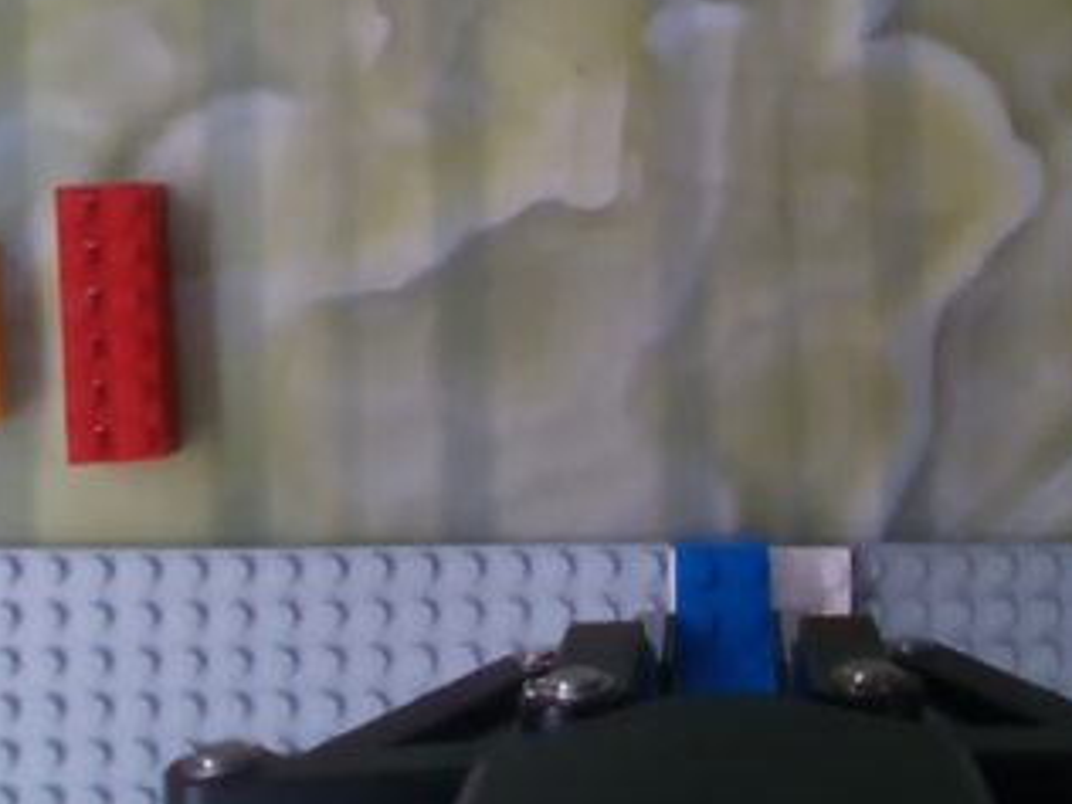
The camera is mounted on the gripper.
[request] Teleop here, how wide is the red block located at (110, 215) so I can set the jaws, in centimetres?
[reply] 1.8
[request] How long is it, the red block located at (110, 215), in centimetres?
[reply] 4.7
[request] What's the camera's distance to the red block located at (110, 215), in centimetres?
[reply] 26.4
